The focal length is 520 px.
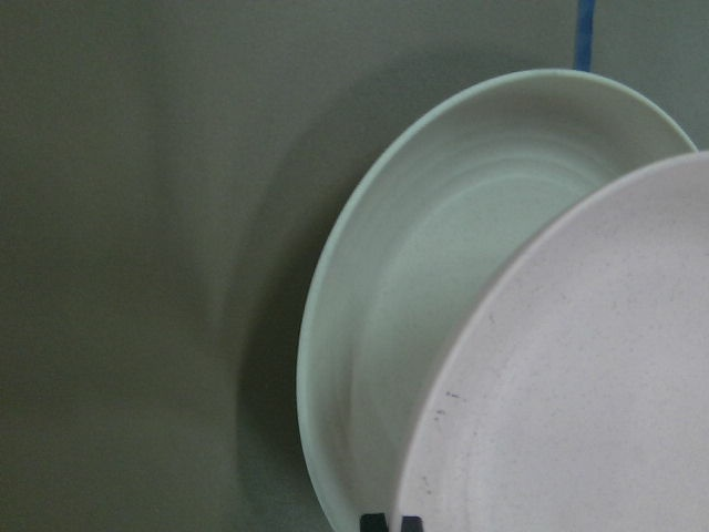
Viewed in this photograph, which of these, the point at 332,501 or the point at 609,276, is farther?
the point at 332,501

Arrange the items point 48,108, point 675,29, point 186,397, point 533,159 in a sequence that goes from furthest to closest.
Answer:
point 675,29 → point 533,159 → point 186,397 → point 48,108

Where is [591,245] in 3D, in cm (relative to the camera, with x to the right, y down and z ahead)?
(7.6, -0.8, 16.7)

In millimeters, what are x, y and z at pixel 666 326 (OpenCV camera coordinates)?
(112, 21, 185)

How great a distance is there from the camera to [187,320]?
186mm

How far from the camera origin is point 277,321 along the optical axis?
19.8cm

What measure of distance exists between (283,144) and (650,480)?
0.590 ft

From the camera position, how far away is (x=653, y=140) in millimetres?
231

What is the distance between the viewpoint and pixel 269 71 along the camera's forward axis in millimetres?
186

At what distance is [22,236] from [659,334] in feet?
0.718

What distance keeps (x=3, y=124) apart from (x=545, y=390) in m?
0.193

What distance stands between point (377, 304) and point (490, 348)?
0.193 ft

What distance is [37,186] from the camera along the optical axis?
0.164m

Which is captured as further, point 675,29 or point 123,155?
point 675,29

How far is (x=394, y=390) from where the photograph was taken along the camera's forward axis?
0.720 feet

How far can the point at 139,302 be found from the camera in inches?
7.06

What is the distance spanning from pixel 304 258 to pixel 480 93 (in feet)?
0.301

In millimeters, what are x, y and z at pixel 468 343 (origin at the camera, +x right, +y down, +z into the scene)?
(33, 22, 152)

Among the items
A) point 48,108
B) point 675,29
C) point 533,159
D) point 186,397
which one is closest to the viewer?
point 48,108

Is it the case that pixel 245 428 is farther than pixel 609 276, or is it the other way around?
pixel 245 428

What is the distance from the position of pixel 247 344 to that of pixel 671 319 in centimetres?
15.6

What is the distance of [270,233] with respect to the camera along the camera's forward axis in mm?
193

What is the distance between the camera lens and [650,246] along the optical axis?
177 millimetres
